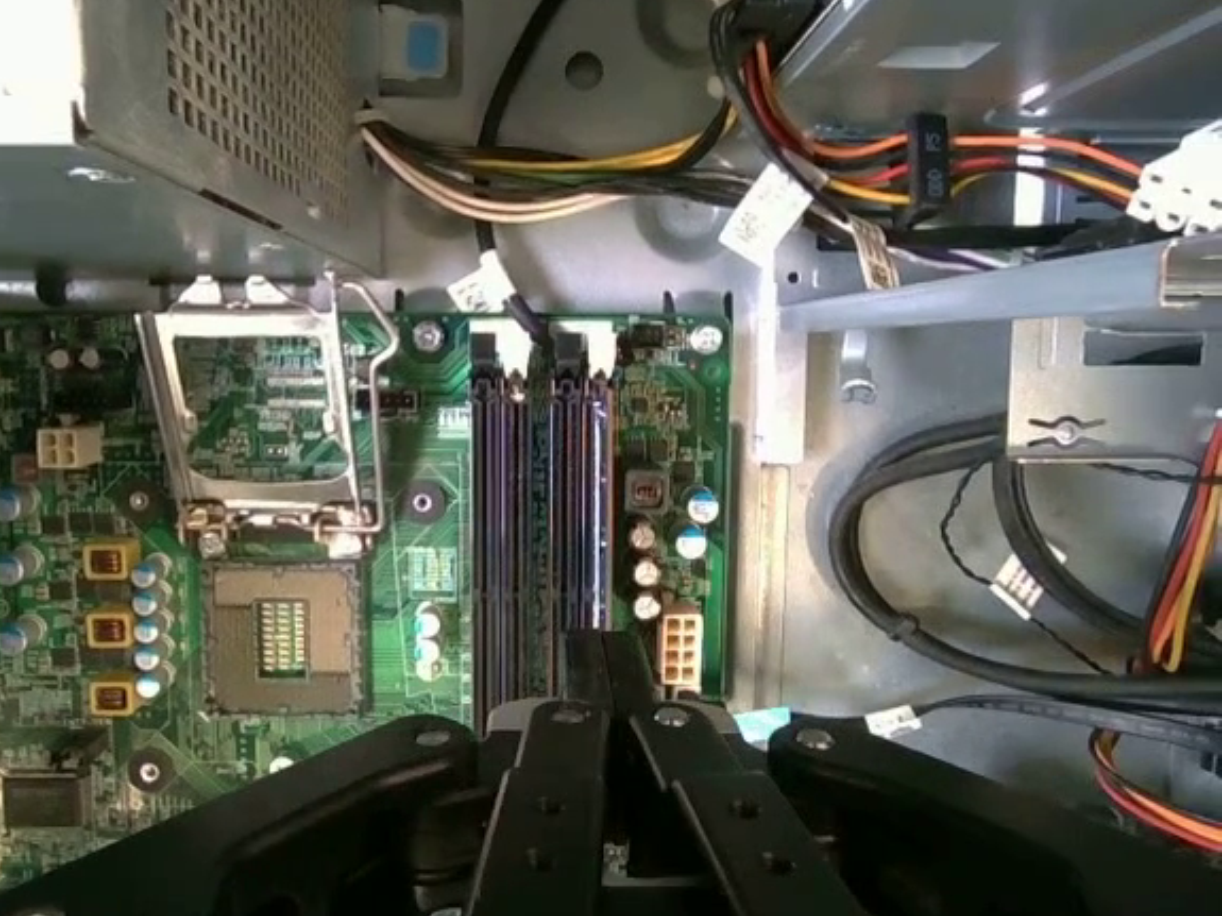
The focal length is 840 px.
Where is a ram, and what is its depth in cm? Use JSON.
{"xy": [572, 523], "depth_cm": 21.7}
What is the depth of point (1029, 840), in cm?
8.5
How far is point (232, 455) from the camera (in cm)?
22.0
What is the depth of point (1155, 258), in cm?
8.6
